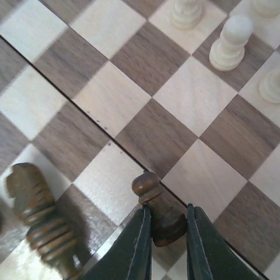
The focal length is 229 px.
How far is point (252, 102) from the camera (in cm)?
11.1
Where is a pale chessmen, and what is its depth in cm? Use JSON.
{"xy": [231, 43], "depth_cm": 9.5}
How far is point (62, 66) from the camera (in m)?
0.12
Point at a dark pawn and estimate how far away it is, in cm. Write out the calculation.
Position in the image: (157, 212)
Endpoints: (147, 171), (175, 240)
Size in pixels = √((175 - 147)² + (240 - 171)²) = 74 px
Physical size ≈ 2.9 cm
Depth = focal length × physical size / size in pixels = 229 × 2.9 / 74 = 9.0 cm
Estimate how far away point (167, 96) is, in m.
0.11
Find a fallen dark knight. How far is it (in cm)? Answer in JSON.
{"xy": [36, 204], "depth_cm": 9.6}
